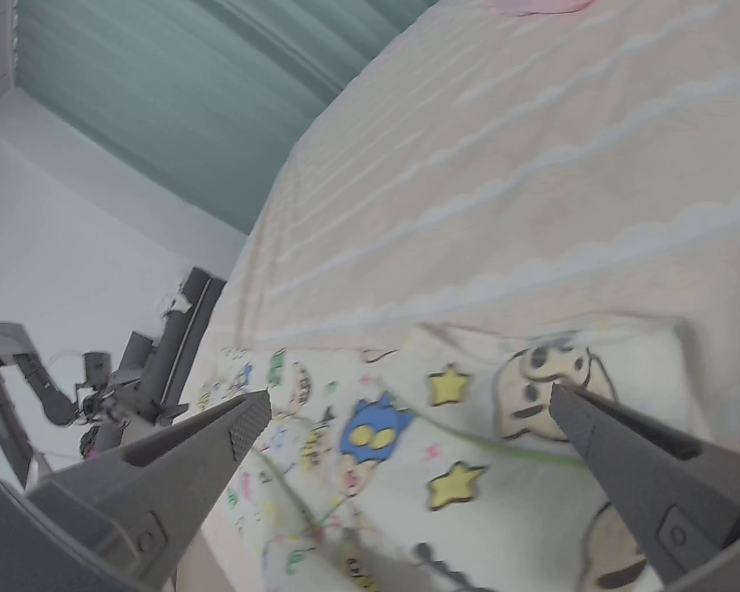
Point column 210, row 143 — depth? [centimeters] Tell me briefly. Estimated at 168.1 cm.
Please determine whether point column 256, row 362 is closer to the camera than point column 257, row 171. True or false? true
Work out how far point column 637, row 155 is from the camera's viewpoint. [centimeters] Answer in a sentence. I'd estimate 10.5 cm.
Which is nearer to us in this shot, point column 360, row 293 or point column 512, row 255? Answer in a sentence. Point column 512, row 255 is closer to the camera.
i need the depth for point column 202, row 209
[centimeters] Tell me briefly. 228.3 cm from the camera.
